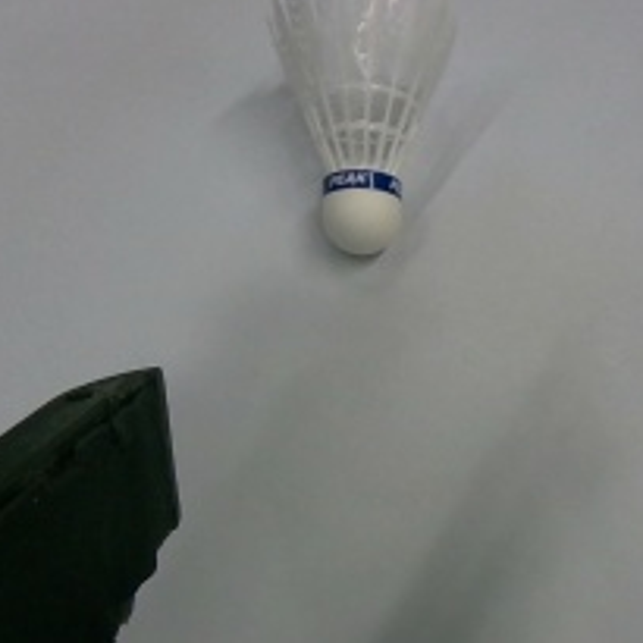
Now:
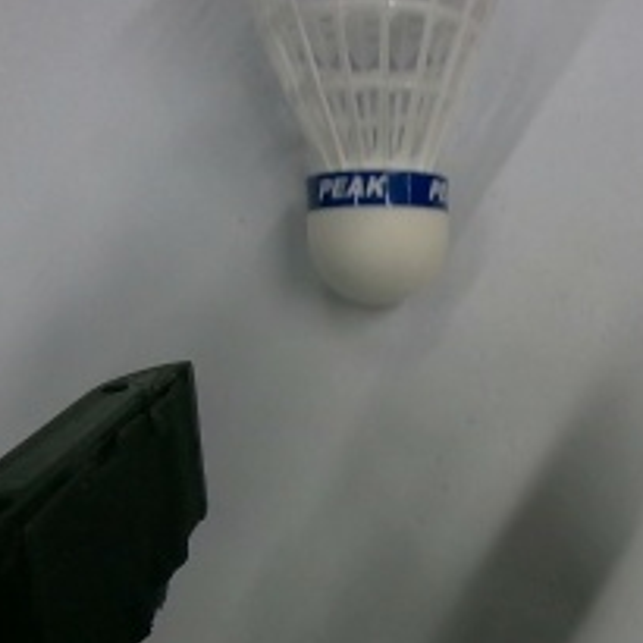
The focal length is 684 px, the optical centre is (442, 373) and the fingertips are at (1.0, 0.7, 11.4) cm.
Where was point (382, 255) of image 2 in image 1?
[366, 218]
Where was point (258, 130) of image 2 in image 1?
[294, 171]
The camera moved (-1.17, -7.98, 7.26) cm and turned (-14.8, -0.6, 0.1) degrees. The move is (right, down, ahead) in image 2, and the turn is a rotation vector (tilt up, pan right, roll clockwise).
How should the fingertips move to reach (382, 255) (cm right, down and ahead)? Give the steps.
In image 1: (366, 218)
Lens distortion: small
Without the rotation = (366, 218) rotated by (14.8, 0.6, -0.1) degrees = (366, 16)
Parallax in y = 16 − 255 = -239 px
Pixels from centre = 16 − 373 = -357 px
Depth = (focal length × move down − pixels from centre × move ahead) / parallax = (684 × (-7.98) − (-357) × 7.26) / (-239) = (-5458.32 − (-2591.82)) / (-239) = -2866.5 / (-239) = 12.0 cm
Right of the camera = (x − centre x) × depth / focal length = (382 − 442) × 12.0 / 684 = -1.1 cm
Down from the camera = (y − centre y) × depth / focal length = (255 − 373) × 12.0 / 684 = -2.1 cm
Offset = (right, down, depth) − fingertips = (-1.1, -2.1, 12.0) − (1.0, 0.7, 11.4) = (-2.1, -2.8, 0.6) cm
Between the fingers? no
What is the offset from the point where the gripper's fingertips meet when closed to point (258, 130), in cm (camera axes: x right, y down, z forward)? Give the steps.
In image 1: (294, 171)
Lens distortion: small
Without the rotation = (294, 171) rotated by (14.8, 0.6, -0.1) degrees = (283, -41)
Parallax in y = -41 − 130 = -171 px
Pixels from centre = -41 − 373 = -414 px
Depth = (focal length × move down − pixels from centre × move ahead) / parallax = (684 × (-7.98) − (-414) × 7.26) / (-171) = (-5458.32 − (-3005.64)) / (-171) = -2452.68 / (-171) = 14.3 cm
Right of the camera = (x − centre x) × depth / focal length = (258 − 442) × 14.3 / 684 = -3.8 cm
Down from the camera = (y − centre y) × depth / focal length = (130 − 373) × 14.3 / 684 = -5.1 cm
Offset = (right, down, depth) − fingertips = (-3.8, -5.1, 14.3) − (1.0, 0.7, 11.4) = (-4.8, -5.8, 2.9) cm
Between the fingers? no
